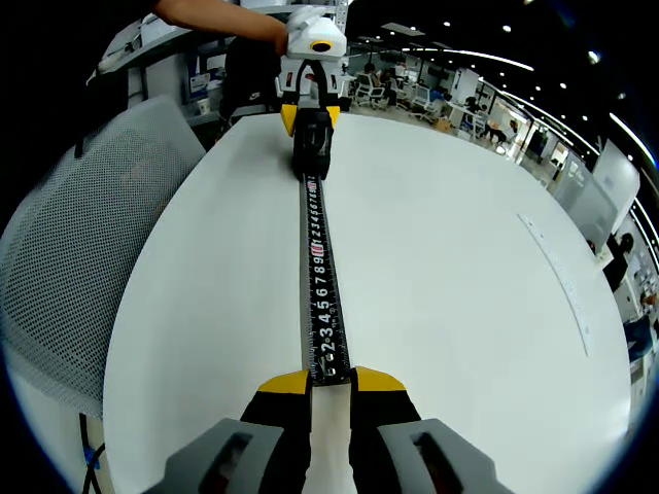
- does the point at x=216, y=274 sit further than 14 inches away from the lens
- nope
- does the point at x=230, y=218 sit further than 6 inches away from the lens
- yep
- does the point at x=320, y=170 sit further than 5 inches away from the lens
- yep
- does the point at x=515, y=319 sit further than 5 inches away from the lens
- yep
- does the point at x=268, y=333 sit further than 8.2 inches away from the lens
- nope
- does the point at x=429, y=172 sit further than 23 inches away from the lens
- nope
